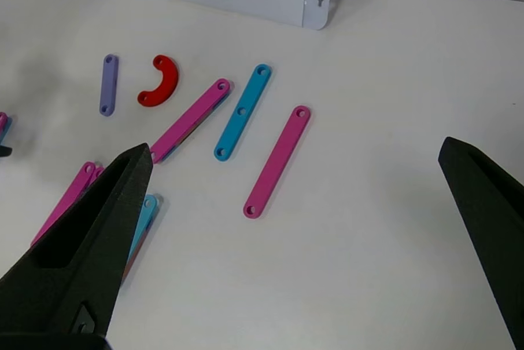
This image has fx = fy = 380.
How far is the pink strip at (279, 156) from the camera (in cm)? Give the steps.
Real span ≈ 13.0 cm
Edge pixels: (248, 217), (305, 107)
Span in the image = √((305 − 248)² + (217 − 107)²) = 124 px
Distance from the camera = focal length × real span / span in the image = 380 × 13.0 / 124 = 39.8 cm
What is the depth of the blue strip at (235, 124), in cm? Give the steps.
Real span ≈ 12.0 cm
Edge pixels: (218, 160), (266, 65)
Span in the image = √((266 − 218)² + (160 − 65)²) = 106 px
Distance from the camera = focal length × real span / span in the image = 380 × 12.0 / 106 = 43.0 cm
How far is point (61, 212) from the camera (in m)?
0.460
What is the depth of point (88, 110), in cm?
50.2
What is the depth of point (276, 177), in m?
0.387
